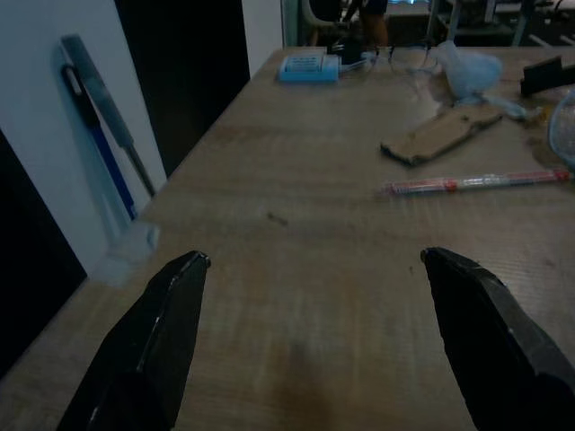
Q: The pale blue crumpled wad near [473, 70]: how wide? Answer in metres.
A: 0.058 metres
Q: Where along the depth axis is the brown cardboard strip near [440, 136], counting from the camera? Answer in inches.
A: 13.7 inches
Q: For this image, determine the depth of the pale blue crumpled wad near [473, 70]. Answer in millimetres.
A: 423 millimetres
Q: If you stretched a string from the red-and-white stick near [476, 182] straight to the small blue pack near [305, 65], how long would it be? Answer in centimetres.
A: 32.4 centimetres
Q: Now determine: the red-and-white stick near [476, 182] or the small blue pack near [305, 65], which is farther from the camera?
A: the small blue pack
